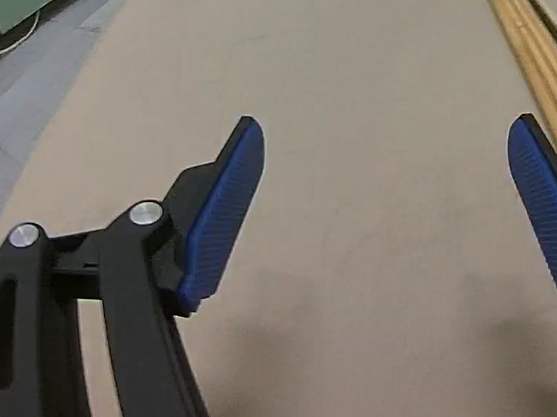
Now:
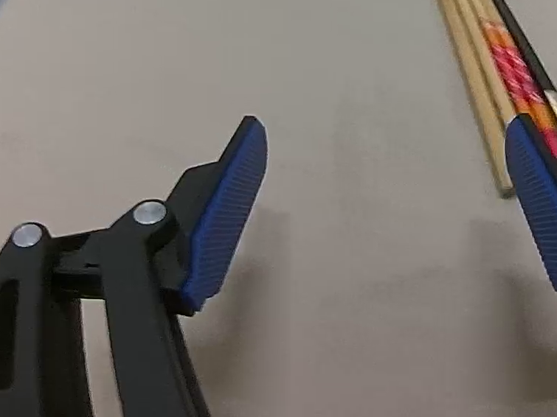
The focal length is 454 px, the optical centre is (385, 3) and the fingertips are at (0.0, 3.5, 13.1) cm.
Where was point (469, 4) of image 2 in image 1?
[547, 65]
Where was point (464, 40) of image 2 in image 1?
[548, 102]
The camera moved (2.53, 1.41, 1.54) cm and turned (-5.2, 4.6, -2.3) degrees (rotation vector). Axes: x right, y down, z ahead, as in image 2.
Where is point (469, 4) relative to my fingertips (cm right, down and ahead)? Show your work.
In image 1: (547, 65)
Lens distortion: too large to triangulate
Depth ≈ 23.0 cm
Right of the camera = (x − centre x) × depth / focal length = (469 − 385) × 23.0 / 454 = 4.3 cm
Down from the camera = (y − centre y) × depth / focal length = (4 − 3) × 23.0 / 454 = 0.1 cm
From the fingertips = (right, down, depth) − fingertips = (4.3, 0.1, 23.0) − (0.0, 3.5, 13.1) = (4.3, -3.4, 9.9) cm
Is that point where the fingertips would close? no
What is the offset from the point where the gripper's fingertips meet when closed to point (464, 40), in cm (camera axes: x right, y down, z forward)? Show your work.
In image 1: (548, 102)
Lens distortion: too large to triangulate
Depth ≈ 20.6 cm
Right of the camera = (x − centre x) × depth / focal length = (464 − 385) × 20.6 / 454 = 3.6 cm
Down from the camera = (y − centre y) × depth / focal length = (40 − 3) × 20.6 / 454 = 1.7 cm
From the fingertips = (right, down, depth) − fingertips = (3.6, 1.7, 20.6) − (0.0, 3.5, 13.1) = (3.6, -1.8, 7.5) cm
Is that point where the fingertips would close? no
